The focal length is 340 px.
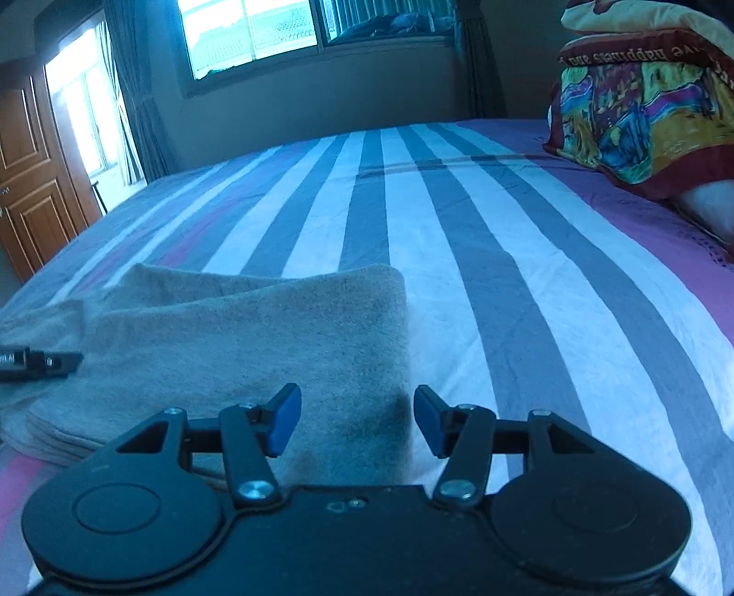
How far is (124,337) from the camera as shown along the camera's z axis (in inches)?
9.59

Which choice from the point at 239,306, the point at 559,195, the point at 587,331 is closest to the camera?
the point at 587,331

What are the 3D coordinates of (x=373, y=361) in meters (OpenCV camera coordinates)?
(0.006, 0.027, 0.189)

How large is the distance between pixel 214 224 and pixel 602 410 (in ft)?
1.744

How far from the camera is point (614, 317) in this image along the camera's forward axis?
0.635 feet

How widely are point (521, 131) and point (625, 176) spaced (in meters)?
0.476

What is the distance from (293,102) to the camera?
1.597 m

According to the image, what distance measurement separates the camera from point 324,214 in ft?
1.386

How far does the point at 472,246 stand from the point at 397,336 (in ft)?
0.481

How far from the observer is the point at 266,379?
0.580ft

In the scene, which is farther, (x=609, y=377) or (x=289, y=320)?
(x=289, y=320)

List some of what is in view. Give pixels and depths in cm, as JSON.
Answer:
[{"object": "folded grey pants", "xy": [239, 339], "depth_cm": 22.2}, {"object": "striped bed", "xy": [505, 257], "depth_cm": 27.4}]

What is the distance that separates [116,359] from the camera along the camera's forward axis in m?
0.228

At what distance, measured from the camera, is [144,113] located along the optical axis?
4.722 ft

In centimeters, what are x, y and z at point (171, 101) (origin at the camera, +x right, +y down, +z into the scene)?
(-113.0, -126.1, 149.8)

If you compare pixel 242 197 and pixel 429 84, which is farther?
pixel 429 84

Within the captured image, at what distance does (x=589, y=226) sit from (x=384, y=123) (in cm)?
167.1

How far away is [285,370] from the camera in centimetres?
18.6
